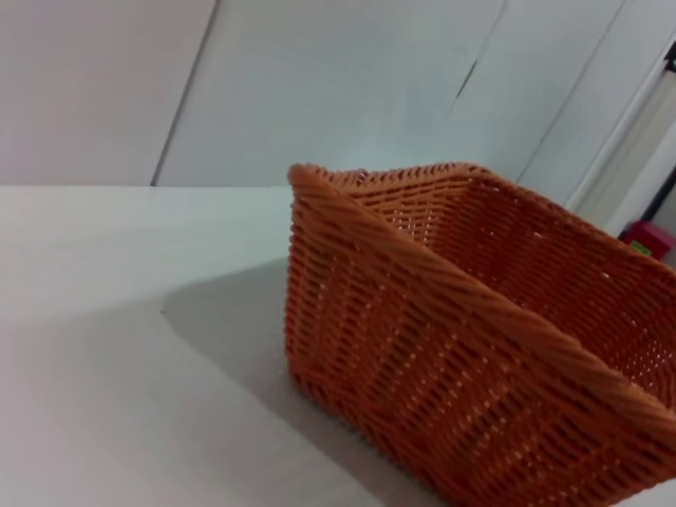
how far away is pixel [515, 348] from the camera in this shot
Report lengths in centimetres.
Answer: 22.0 centimetres
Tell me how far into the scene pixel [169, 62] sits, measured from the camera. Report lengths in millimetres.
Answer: 390 millimetres
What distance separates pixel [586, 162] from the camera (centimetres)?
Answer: 132.4 centimetres
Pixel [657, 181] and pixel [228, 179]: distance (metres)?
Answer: 2.254 metres
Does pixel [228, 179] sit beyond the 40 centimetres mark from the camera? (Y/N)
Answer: Y
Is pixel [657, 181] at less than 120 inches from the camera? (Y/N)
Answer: Y
